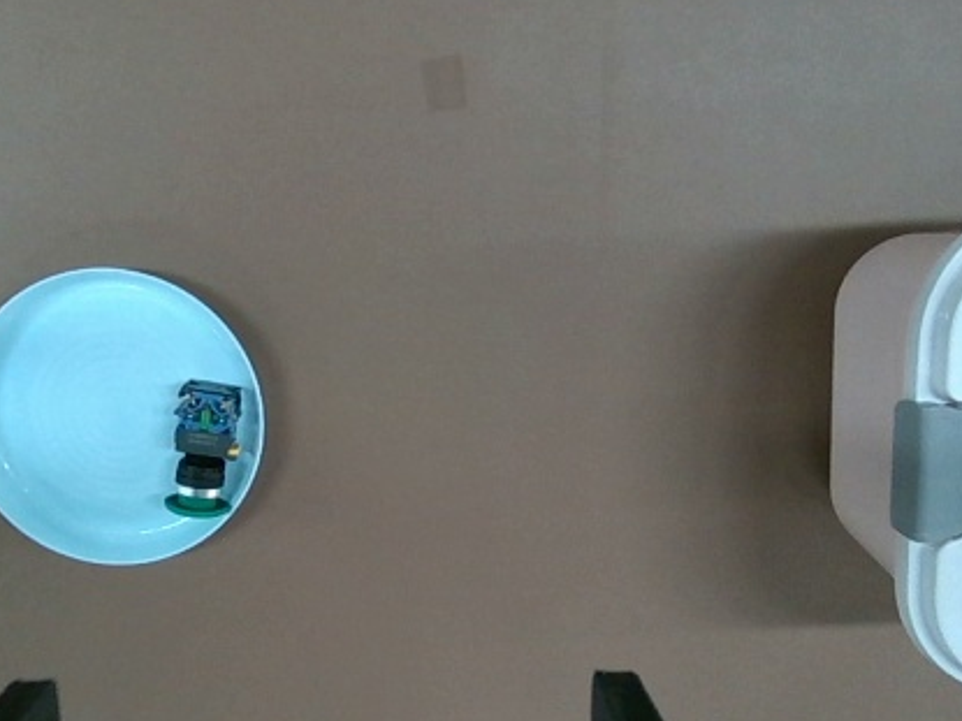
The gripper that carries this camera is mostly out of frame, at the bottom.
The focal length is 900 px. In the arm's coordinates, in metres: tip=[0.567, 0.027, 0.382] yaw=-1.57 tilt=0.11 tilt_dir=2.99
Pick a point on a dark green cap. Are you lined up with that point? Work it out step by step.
Dark green cap: pixel (198, 506)
Spot straight below the gripper: (380, 330)
Offset right in the image ~ -0.112 m
Offset up in the image ~ -0.100 m
Image right, in the arm's axes = (cos(yaw), sin(yaw)) = (cos(-1.57), sin(-1.57)) = (0.001, -1.000)
Image up, in the arm's axes = (-sin(yaw), cos(yaw)) = (1.000, 0.001)
Move = offset right * image right + offset up * image up = -0.112 * (0.001, -1.000) + (-0.100) * (1.000, 0.001) = (-0.100, 0.112) m
Target = tip + move = (0.567, 0.027) + (-0.100, 0.112) = (0.467, 0.139) m
Length of the move = sqrt((-0.100)**2 + 0.112**2) = 0.150 m
Lined up (within 0.02 m)? 0.150 >= 0.02, so no
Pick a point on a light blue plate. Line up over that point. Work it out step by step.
Light blue plate: pixel (68, 411)
Spot straight below the gripper: (380, 330)
Offset right in the image ~ -0.195 m
Offset up in the image ~ -0.046 m
Image right, in the arm's axes = (cos(yaw), sin(yaw)) = (cos(-1.57), sin(-1.57)) = (0.001, -1.000)
Image up, in the arm's axes = (-sin(yaw), cos(yaw)) = (1.000, 0.001)
Move = offset right * image right + offset up * image up = -0.195 * (0.001, -1.000) + (-0.046) * (1.000, 0.001) = (-0.046, 0.195) m
Target = tip + move = (0.567, 0.027) + (-0.046, 0.195) = (0.521, 0.222) m
Length of the move = sqrt((-0.046)**2 + 0.195**2) = 0.200 m
Lined up before the move (within 0.02 m)? 0.200 >= 0.02, so no
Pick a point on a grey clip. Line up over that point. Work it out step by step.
Grey clip: pixel (937, 471)
Spot straight below the gripper: (380, 330)
Offset right in the image ~ 0.253 m
Offset up in the image ~ -0.043 m
Image right, in the arm's axes = (cos(yaw), sin(yaw)) = (cos(-1.57), sin(-1.57)) = (0.001, -1.000)
Image up, in the arm's axes = (-sin(yaw), cos(yaw)) = (1.000, 0.001)
Move = offset right * image right + offset up * image up = 0.253 * (0.001, -1.000) + (-0.043) * (1.000, 0.001) = (-0.043, -0.253) m
Target = tip + move = (0.567, 0.027) + (-0.043, -0.253) = (0.524, -0.226) m
Length of the move = sqrt((-0.043)**2 + (-0.253)**2) = 0.257 m
Lined up before the move (within 0.02 m)? 0.257 >= 0.02, so no
